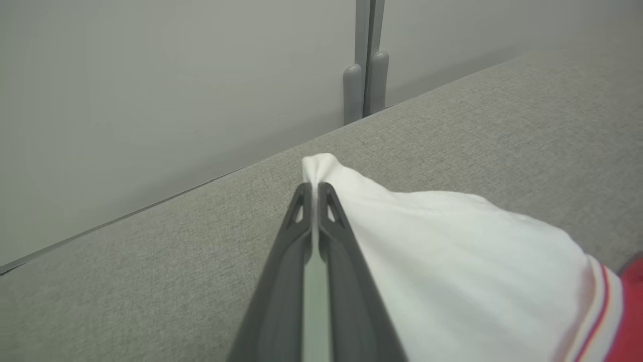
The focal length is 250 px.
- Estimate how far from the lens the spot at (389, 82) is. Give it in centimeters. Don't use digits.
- Fifty-one centimetres
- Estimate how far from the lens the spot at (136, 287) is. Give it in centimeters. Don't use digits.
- Sixteen centimetres
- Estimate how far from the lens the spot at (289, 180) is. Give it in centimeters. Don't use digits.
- Twenty-one centimetres
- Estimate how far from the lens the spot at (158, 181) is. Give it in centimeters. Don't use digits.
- Fifty centimetres
